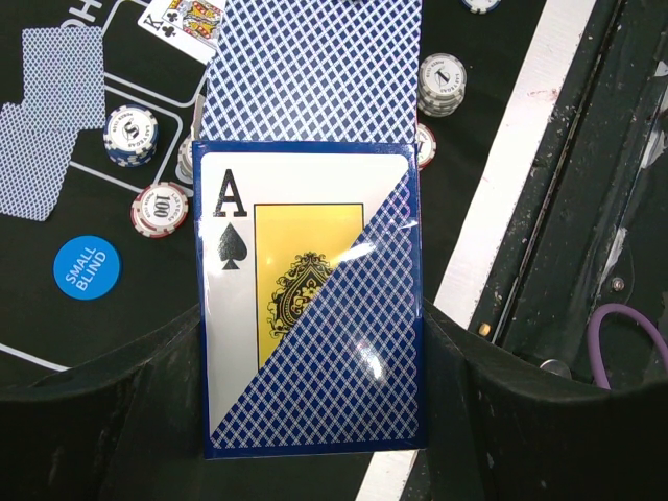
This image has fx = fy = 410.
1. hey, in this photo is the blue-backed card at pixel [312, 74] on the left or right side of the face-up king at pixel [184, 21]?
right
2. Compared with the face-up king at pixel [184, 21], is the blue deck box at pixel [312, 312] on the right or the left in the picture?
right
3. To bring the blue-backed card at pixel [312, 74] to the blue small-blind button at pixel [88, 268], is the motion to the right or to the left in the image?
left
